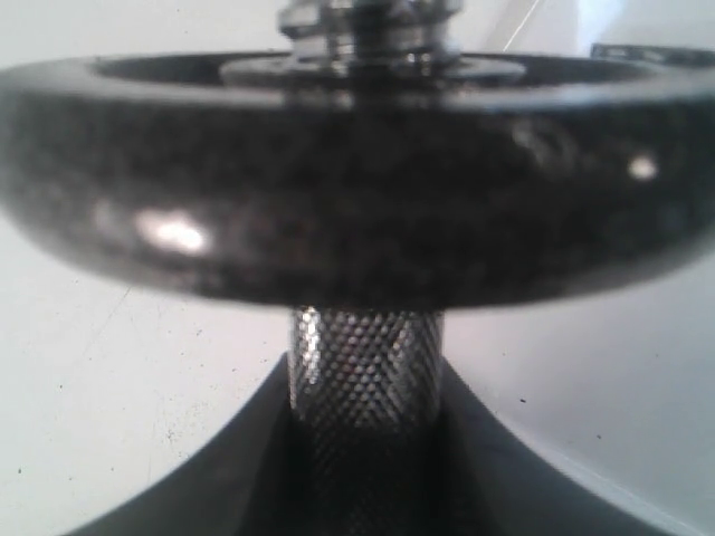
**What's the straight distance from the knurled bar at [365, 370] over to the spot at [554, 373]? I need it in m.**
0.153 m.

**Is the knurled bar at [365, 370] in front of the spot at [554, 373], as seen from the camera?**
Yes.

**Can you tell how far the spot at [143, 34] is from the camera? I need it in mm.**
404 mm.

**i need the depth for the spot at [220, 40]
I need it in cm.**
37.2 cm.

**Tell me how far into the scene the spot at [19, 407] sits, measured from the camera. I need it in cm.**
29.5 cm.

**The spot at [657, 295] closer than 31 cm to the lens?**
Yes.

